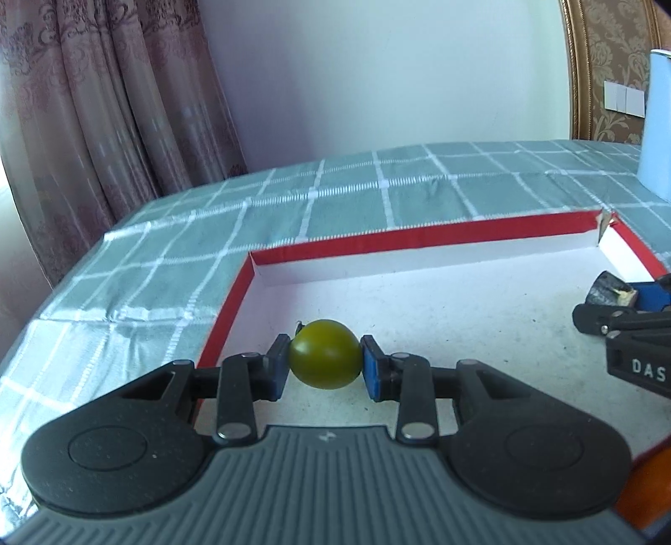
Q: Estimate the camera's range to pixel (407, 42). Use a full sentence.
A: Pixel (407, 42) sits 78.3 cm from the camera.
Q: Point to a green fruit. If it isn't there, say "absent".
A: (325, 354)
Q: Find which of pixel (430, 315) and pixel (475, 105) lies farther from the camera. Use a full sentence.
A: Depth comparison of pixel (430, 315) and pixel (475, 105): the farther is pixel (475, 105).
